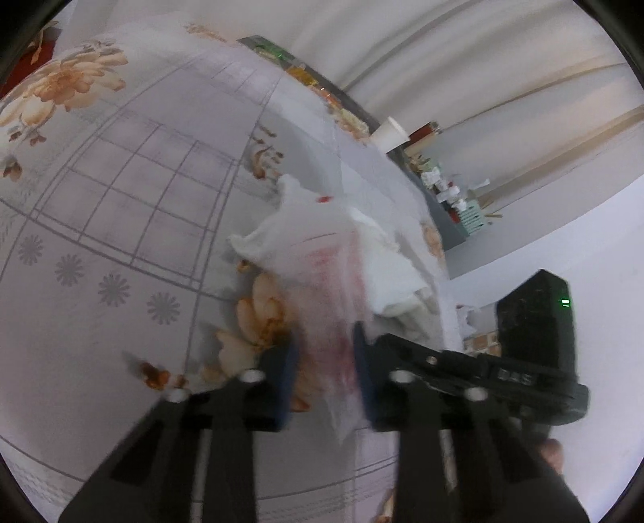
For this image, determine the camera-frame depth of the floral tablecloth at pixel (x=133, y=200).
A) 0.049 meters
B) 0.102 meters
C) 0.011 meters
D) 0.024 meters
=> B
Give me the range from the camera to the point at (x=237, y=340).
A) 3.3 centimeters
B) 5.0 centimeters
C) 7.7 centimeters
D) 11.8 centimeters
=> D
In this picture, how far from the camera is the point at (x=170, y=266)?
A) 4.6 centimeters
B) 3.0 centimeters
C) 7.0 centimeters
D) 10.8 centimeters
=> D
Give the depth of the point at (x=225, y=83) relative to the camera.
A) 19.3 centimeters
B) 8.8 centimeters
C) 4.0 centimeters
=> A
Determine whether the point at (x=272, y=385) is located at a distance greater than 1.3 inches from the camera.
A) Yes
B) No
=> A
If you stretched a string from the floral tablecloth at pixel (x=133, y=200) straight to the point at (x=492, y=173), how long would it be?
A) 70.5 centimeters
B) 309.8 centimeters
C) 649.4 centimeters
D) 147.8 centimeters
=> D
